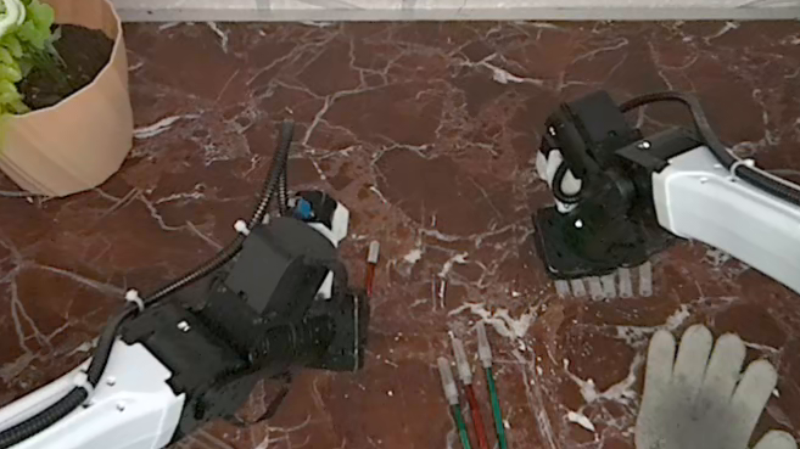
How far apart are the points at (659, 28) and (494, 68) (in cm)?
24.2
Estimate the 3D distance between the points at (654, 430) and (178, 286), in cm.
50.5
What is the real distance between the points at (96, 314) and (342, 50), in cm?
46.0
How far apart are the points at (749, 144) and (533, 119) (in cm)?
26.2
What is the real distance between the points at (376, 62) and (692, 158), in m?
0.566
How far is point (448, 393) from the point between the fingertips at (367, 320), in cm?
13.2
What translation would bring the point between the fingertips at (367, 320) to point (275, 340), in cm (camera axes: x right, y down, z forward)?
-6.8, -2.6, -16.3
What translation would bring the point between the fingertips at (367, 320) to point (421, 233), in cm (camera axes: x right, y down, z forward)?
6.1, -5.4, 18.2
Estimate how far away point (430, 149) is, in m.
1.095
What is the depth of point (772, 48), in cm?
120.3
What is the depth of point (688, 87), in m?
1.161
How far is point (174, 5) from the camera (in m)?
1.264
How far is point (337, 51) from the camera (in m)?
1.201
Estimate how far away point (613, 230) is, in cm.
78.1
